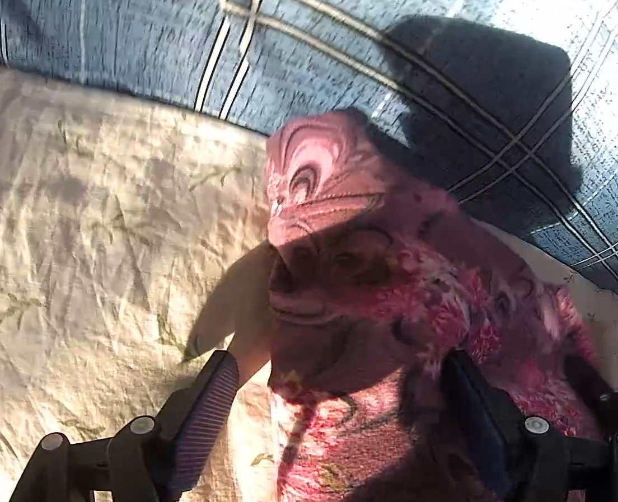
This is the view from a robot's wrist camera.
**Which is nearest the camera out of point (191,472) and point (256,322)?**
point (191,472)

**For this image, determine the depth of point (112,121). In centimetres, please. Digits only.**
13.8

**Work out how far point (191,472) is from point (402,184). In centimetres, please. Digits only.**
11.6

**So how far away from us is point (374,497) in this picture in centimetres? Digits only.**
7.5

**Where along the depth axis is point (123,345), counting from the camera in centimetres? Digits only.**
11.0

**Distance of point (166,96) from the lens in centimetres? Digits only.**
14.8

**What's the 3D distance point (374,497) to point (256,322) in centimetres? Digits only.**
8.1

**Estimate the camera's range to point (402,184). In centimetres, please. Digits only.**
12.6

